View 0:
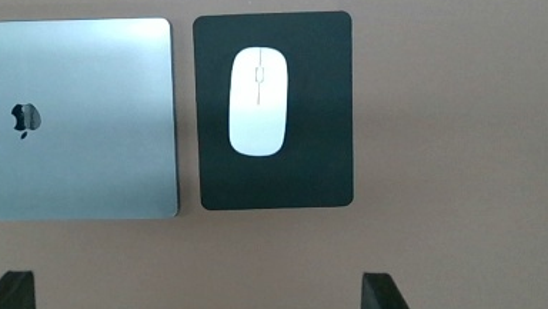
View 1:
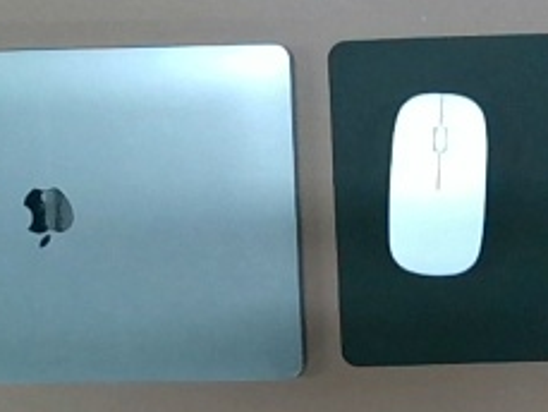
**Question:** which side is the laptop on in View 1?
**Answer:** left

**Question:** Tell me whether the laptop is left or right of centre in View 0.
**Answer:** left

